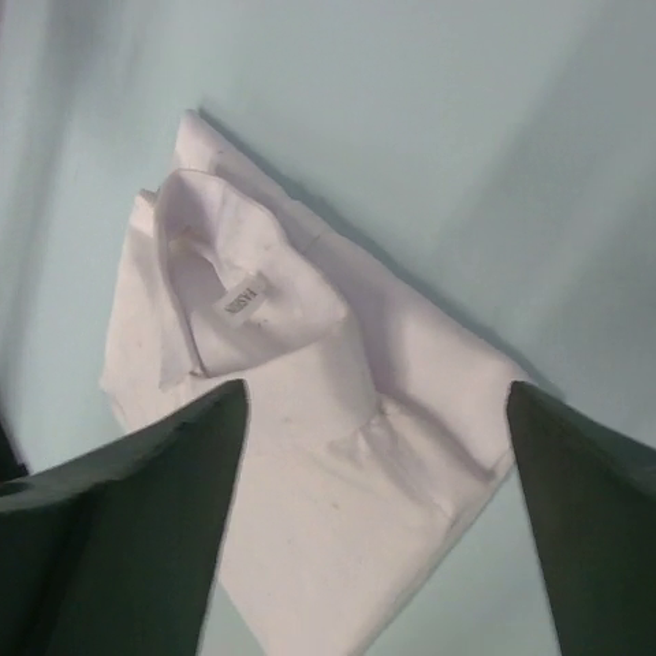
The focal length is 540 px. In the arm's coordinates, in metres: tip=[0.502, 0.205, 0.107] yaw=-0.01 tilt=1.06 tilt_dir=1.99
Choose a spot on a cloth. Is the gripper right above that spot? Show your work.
Cloth: at (372, 463)
Going straight down, the gripper lands at: (505, 376)
Offset right in the image ≈ -0.055 m
Offset up in the image ≈ -0.039 m
Image right, in the arm's axes = (cos(yaw), sin(yaw)) = (cos(-0.01), sin(-0.01)) = (1.000, -0.010)
Image up, in the arm's axes = (-sin(yaw), cos(yaw)) = (0.010, 1.000)
Move = offset right * image right + offset up * image up = -0.055 * (1.000, -0.010) + (-0.039) * (0.010, 1.000) = (-0.055, -0.038) m
Target = tip + move = (0.502, 0.205) + (-0.055, -0.038) = (0.447, 0.167) m
Length of the move = sqrt((-0.055)^2 + (-0.038)^2) = 0.067 m
Lined up (within 0.02 m)? 0.067 >= 0.02, so no
